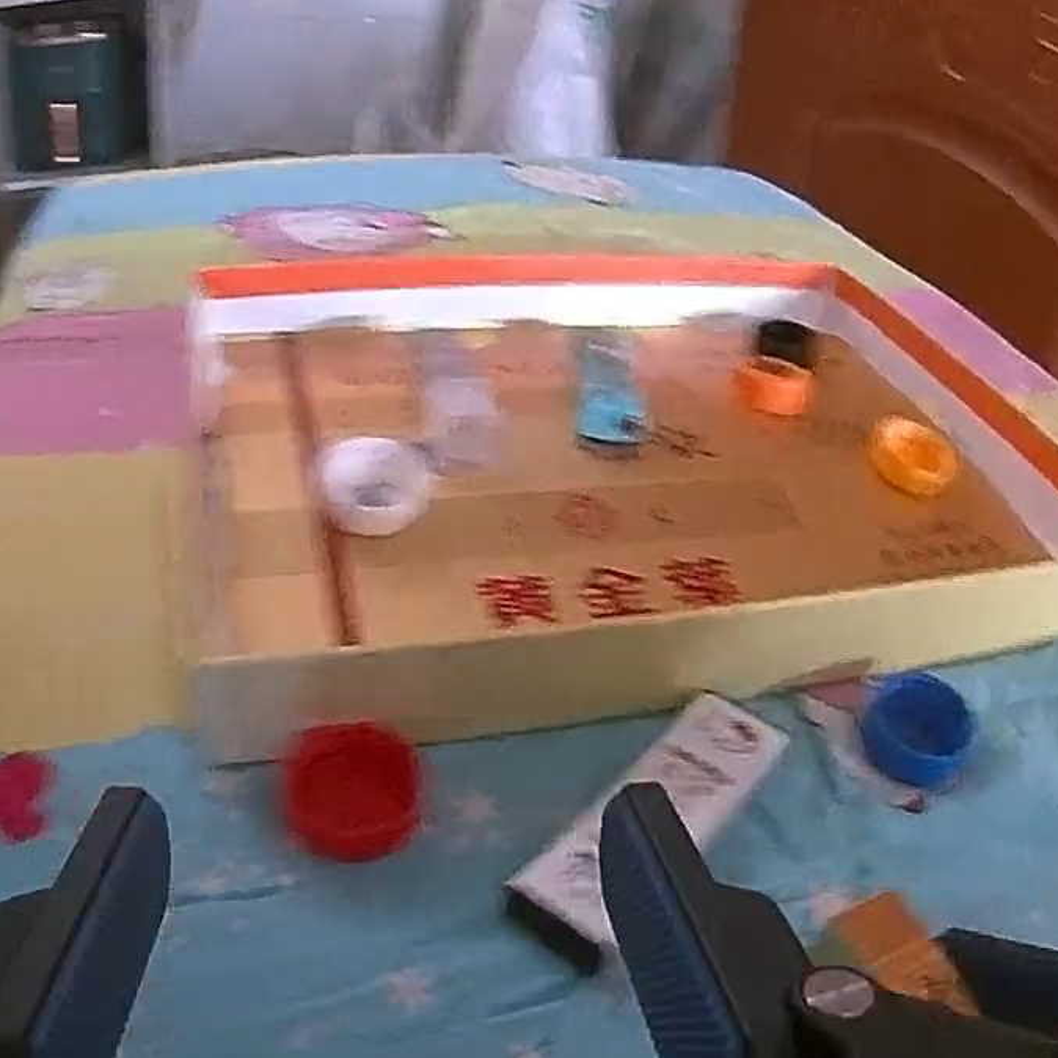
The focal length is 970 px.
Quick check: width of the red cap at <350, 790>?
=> Around 3.1 cm
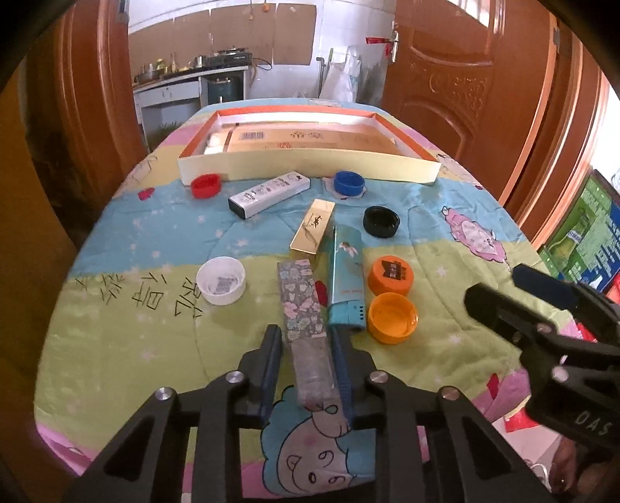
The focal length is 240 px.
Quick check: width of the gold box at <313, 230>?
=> Around 1.7 cm
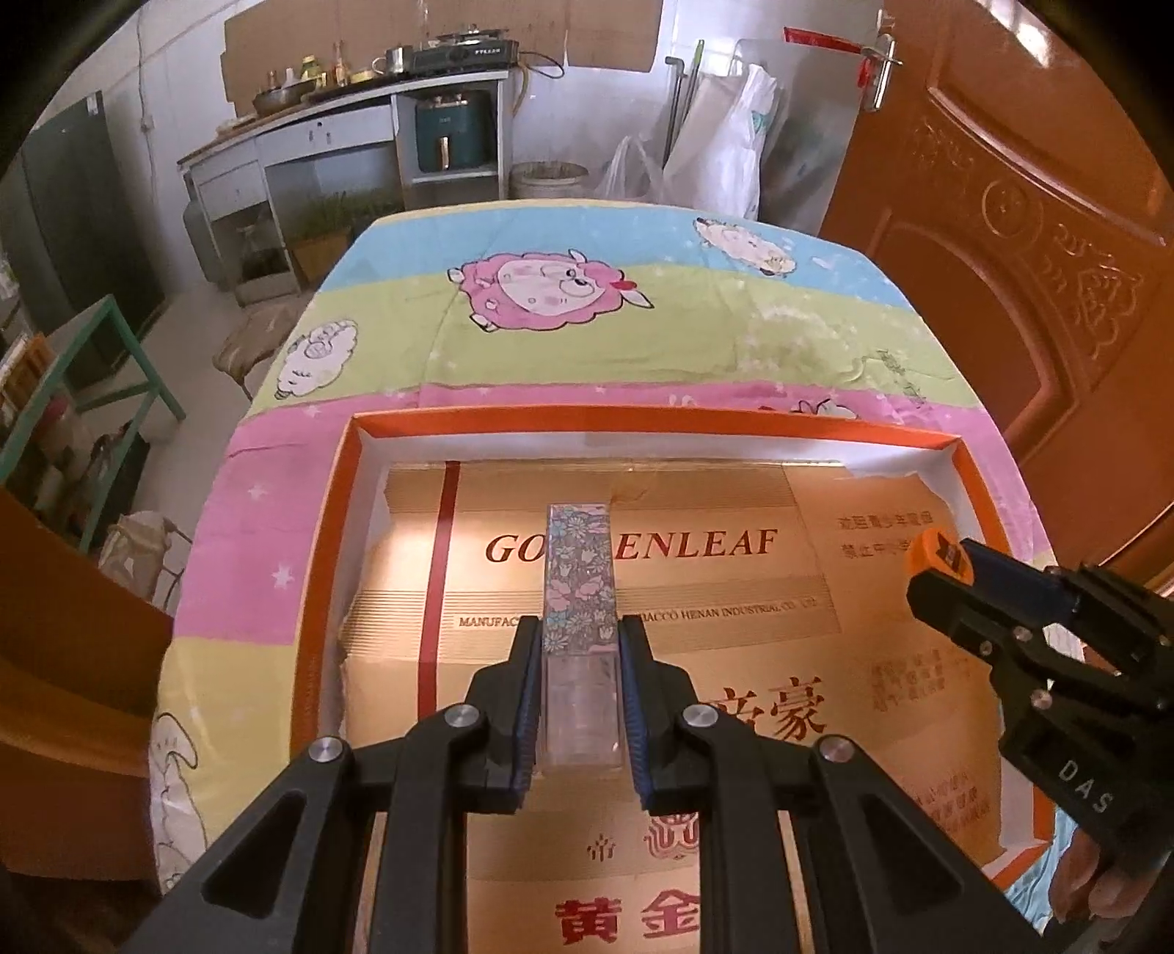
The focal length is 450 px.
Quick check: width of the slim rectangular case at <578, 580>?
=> Around 1.8 cm
